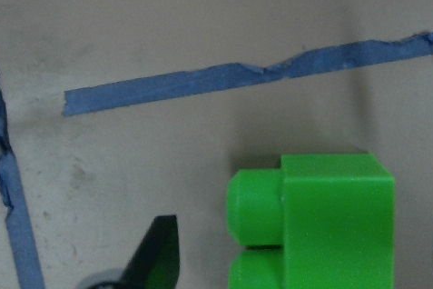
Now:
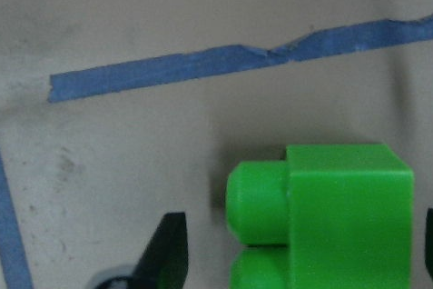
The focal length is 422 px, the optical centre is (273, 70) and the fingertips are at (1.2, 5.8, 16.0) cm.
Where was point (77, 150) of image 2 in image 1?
[89, 160]
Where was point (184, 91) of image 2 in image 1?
[188, 105]
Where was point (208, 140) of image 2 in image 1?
[209, 150]
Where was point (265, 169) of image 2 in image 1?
[261, 176]
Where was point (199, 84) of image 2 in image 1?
[201, 98]
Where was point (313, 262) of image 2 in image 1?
[306, 262]
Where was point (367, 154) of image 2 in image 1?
[354, 163]
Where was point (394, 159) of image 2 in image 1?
[378, 167]
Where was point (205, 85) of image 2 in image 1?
[207, 100]
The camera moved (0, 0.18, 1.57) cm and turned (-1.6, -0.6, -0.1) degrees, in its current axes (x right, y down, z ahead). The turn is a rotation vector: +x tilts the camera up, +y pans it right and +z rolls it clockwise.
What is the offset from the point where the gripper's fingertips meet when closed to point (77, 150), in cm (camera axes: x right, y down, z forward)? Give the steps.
Match in image 1: (89, 160)
Lens distortion: small
Without the rotation = (89, 160) rotated by (1.6, 0.6, 0.1) degrees = (95, 147)
Disparity in x = 95 - 77 = 18 px
Pixels from centre = 95 - 273 = -178 px
Depth = (focal length × move right - pixels from centre × move ahead) / disparity = (422 × 0 - (-178) × 1.57) / 18 = (0 - (-279.46)) / 18 = 279.46 / 18 = 15.5 cm
Right of the camera = (x - centre x) × depth / focal length = (77 - 273) × 15.5 / 422 = -7.2 cm
Down from the camera = (y - centre y) × depth / focal length = (150 - 70) × 15.5 / 422 = 2.9 cm
Offset = (right, down, depth) - fingertips = (-7.2, 2.9, 15.5) - (1.2, 5.8, 16.0) = (-8.4, -2.9, -0.5) cm
Between the fingers? no
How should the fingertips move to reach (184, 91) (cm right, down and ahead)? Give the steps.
Match in image 1: (188, 105)
Lens distortion: small
Without the rotation = (188, 105) rotated by (1.6, 0.6, 0.1) degrees = (193, 93)
Disparity in x = 193 - 184 = 9 px, too small to triangulate
Depth by eye ≈ 15.9 cm
Right of the camera = (x - centre x) × depth / focal length = (184 - 273) × 15.9 / 422 = -3.4 cm
Down from the camera = (y - centre y) × depth / focal length = (91 - 70) × 15.9 / 422 = 0.8 cm
Offset = (right, down, depth) - fingertips = (-3.4, 0.8, 15.9) - (1.2, 5.8, 16.0) = (-4.6, -5.0, -0.1) cm
Between the fingers? no
